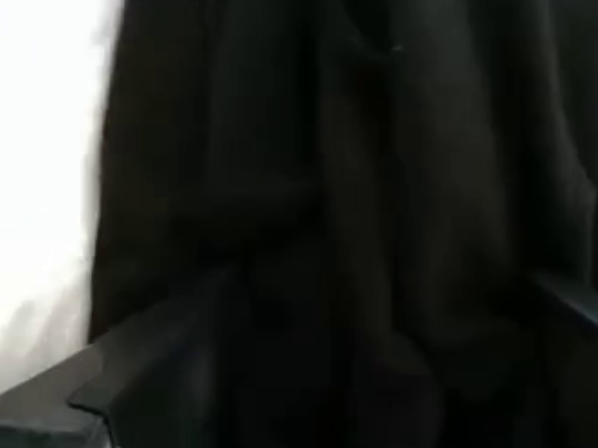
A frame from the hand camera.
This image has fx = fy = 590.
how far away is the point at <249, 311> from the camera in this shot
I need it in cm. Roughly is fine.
10 cm.

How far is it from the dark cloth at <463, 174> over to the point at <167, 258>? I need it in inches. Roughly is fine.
2 in.

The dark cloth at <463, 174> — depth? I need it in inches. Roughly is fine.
4 in.

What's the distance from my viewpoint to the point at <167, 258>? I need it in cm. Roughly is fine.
10 cm.

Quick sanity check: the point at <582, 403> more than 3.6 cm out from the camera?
Yep.

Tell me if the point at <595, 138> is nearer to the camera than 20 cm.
Yep.

